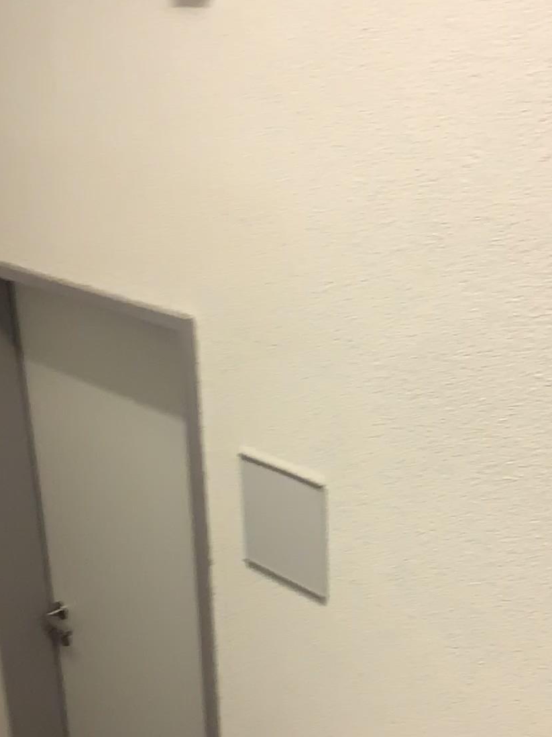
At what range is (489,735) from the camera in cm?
154

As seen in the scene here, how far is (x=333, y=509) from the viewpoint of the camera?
1.67m

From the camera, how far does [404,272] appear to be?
1.46m

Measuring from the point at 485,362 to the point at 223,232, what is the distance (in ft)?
1.74

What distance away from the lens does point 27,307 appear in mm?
2521

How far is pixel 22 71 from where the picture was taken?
206cm

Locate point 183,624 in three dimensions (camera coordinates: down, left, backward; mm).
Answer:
(567, 206, -2335)

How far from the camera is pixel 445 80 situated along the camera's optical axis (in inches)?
53.0

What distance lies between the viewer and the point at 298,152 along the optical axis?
1.56m

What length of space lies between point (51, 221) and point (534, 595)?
3.91 ft

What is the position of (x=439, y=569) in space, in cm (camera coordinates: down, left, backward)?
(29, -24, -154)

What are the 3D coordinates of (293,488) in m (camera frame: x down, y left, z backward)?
(0.20, -0.03, -1.73)

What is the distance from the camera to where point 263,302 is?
169 centimetres

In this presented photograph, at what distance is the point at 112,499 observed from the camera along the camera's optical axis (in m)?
2.47
